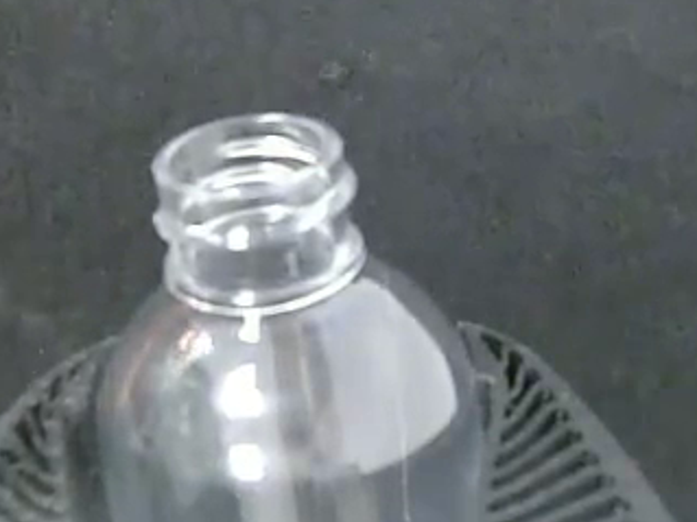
<question>What distance is pixel (547, 306) from the camera at (meters)? Round it. Leave out the unit.</question>
<answer>0.22</answer>
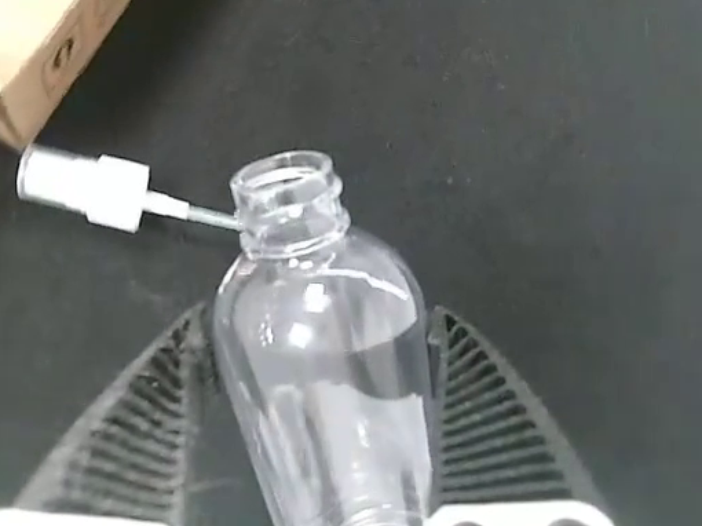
<question>What distance is pixel (185, 192) from the camera at (meters)? Round it. Leave out the unit.</question>
<answer>0.25</answer>
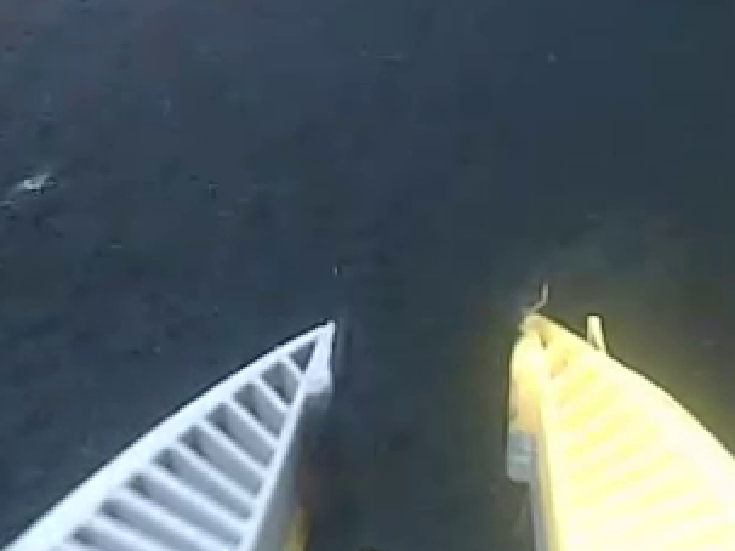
<question>What distance is pixel (537, 83) from the camera at (meters)? Round it. Leave out the unit.</question>
<answer>0.33</answer>
